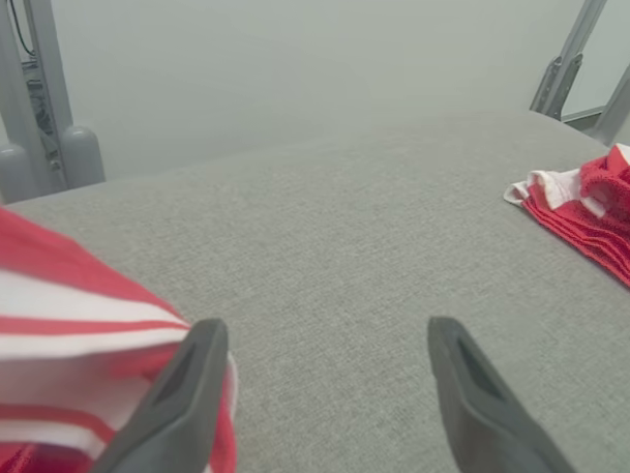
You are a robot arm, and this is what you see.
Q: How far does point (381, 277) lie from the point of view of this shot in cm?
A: 27.2 centimeters
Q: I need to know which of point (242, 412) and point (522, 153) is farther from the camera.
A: point (522, 153)
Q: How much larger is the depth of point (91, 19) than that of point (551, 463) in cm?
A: 45.7 centimeters
